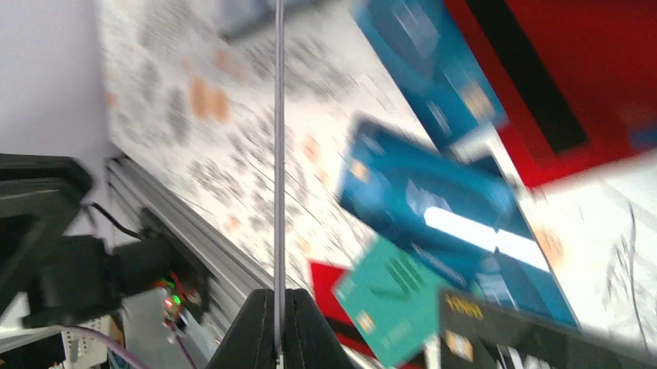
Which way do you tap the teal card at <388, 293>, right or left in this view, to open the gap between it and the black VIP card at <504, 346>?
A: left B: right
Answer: A
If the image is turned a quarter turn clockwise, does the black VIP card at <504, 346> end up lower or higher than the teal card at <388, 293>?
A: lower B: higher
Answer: A
